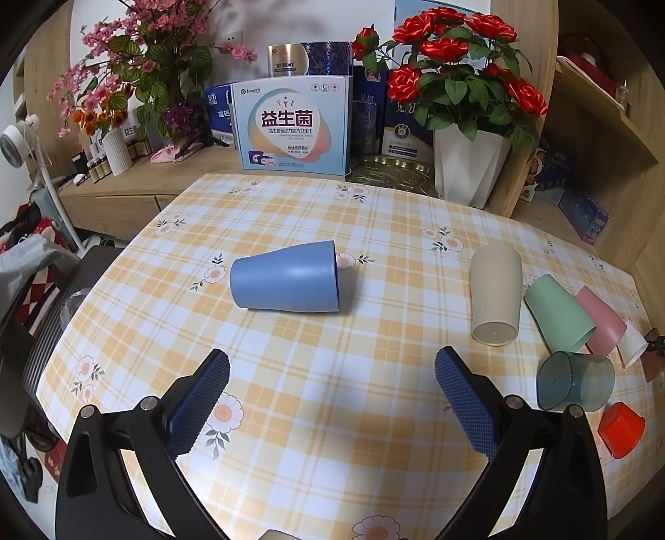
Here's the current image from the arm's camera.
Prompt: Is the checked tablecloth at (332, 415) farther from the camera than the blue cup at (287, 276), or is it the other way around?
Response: blue cup

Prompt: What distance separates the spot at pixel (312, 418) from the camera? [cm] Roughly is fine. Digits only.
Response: 20

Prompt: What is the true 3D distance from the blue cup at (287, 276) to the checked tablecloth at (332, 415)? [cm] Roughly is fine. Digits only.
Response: 13

